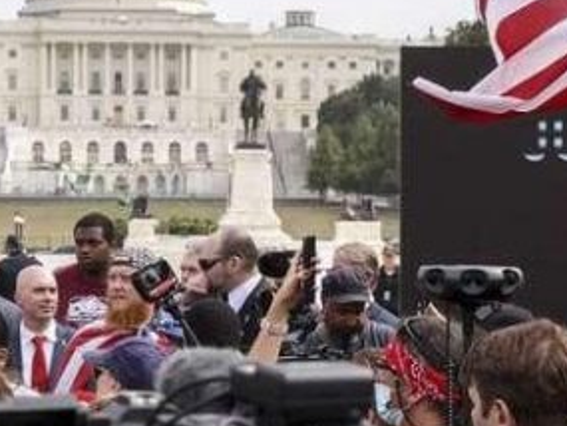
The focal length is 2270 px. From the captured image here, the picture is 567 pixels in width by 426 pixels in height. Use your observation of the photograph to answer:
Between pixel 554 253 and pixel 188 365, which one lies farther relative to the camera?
pixel 554 253

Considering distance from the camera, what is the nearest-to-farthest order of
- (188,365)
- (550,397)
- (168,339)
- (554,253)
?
(188,365)
(550,397)
(168,339)
(554,253)

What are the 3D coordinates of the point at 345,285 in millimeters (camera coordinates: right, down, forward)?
(223, 263, 8206)

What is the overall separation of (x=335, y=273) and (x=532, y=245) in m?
1.44

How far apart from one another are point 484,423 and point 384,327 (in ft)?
14.5

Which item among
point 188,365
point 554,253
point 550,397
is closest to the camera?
point 188,365

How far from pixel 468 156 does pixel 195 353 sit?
6.25 m

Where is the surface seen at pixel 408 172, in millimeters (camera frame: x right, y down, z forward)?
(519, -168, 9427)

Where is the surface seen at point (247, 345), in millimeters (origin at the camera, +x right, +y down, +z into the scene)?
(-149, 550, 9411)

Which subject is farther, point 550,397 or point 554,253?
point 554,253

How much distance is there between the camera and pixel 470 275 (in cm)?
455

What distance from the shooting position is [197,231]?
65.9 metres

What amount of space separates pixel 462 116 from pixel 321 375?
4.13 m

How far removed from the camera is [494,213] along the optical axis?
951 cm

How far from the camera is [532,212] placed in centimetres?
954

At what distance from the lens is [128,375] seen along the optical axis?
5.72 meters

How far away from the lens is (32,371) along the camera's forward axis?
29.5ft

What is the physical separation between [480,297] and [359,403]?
7.77 feet

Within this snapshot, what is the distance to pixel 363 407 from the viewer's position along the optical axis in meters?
2.27

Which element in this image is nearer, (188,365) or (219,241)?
(188,365)

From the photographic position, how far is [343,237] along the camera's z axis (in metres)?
55.4

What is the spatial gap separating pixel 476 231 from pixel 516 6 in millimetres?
3216

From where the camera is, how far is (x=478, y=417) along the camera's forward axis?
4179 mm
